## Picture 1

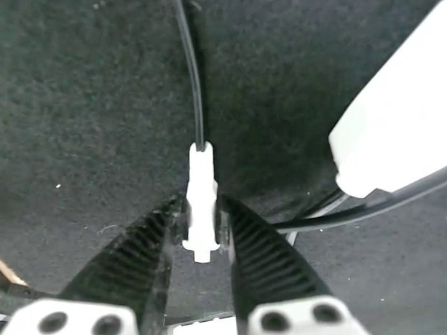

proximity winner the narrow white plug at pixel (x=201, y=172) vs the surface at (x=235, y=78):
the surface at (x=235, y=78)
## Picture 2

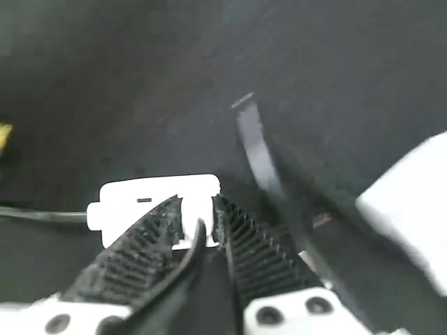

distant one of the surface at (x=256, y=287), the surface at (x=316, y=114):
the surface at (x=316, y=114)
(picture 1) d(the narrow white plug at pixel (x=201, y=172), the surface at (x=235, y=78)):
3.5 cm
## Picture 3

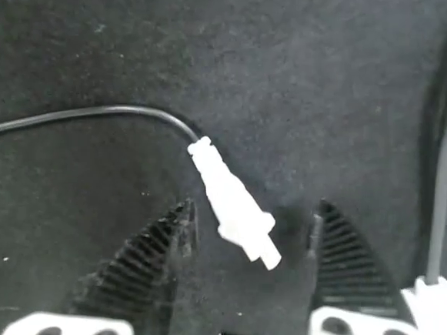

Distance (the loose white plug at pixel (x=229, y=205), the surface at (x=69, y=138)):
6.3 cm
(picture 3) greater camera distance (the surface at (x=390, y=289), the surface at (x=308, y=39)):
the surface at (x=308, y=39)
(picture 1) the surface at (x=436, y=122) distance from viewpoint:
8.1 cm
